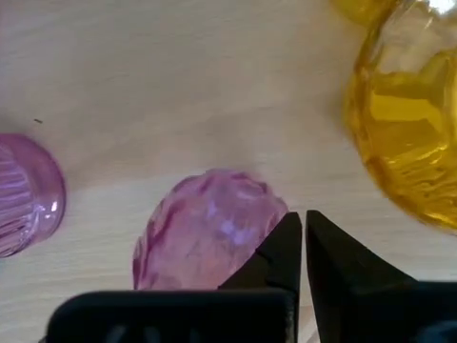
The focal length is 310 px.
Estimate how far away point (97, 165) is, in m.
0.165
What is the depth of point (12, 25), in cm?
15.6
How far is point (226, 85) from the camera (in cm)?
15.1
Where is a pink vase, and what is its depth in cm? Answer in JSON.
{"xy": [13, 190], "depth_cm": 14.2}
